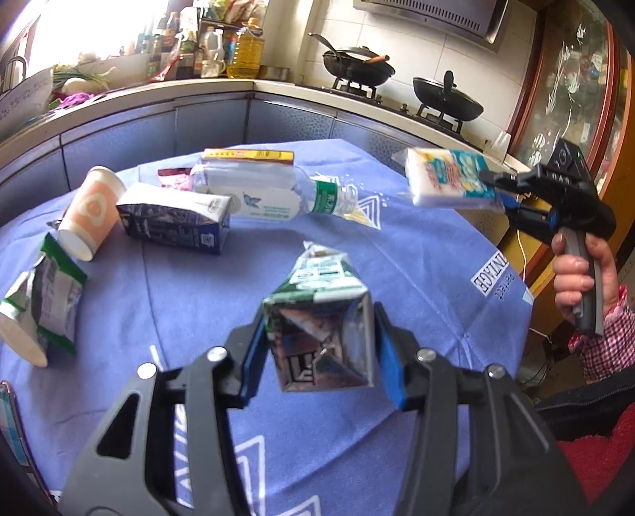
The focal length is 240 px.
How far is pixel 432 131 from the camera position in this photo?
2.145 ft

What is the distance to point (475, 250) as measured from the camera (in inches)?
13.96

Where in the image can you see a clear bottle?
(270, 195)

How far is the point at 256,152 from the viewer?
0.272 meters

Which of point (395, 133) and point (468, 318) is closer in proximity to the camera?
point (468, 318)

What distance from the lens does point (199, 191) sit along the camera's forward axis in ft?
0.799

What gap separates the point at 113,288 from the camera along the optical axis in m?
0.163

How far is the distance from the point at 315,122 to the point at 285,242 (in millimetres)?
706

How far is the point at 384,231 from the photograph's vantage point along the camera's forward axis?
1.062 feet

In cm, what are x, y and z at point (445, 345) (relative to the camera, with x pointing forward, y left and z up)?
(20.8, -12.3, -9.1)

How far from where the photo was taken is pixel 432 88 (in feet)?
2.249

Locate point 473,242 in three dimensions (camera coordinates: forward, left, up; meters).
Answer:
(0.366, -0.265, 0.017)

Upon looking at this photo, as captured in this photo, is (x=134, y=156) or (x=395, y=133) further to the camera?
(x=395, y=133)

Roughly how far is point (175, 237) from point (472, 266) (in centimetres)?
39.3

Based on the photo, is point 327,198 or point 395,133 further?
point 395,133

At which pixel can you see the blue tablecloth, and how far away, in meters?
(417,258), 0.298 meters

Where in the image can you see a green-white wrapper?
(48, 294)

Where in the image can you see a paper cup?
(89, 210)

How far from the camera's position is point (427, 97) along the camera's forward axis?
750mm

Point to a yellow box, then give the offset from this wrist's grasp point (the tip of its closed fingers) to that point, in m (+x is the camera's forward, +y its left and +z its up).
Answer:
(248, 155), offset (0.137, 0.085, 0.150)

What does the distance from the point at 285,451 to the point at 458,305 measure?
0.239m

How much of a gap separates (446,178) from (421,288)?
0.127 meters

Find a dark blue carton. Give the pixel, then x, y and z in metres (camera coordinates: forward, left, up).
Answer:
[175,218], at (0.194, 0.132, 0.031)
